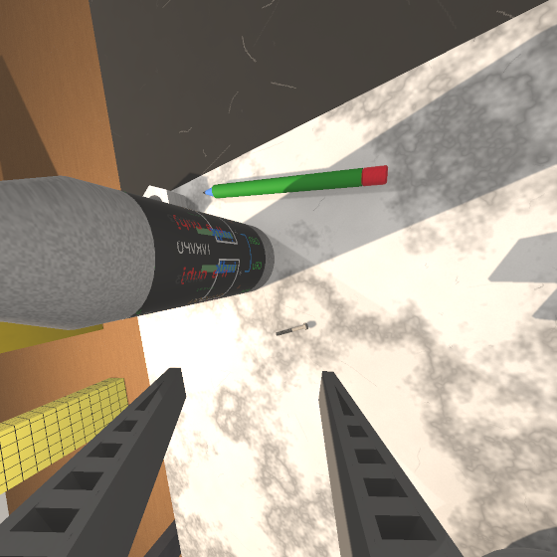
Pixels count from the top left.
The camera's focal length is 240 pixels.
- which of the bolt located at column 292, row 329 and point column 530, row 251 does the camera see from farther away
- the bolt located at column 292, row 329
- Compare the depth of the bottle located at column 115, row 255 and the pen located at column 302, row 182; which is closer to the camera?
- the bottle
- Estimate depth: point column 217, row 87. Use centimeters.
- ~19.7 cm
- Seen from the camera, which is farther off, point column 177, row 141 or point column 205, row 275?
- point column 177, row 141
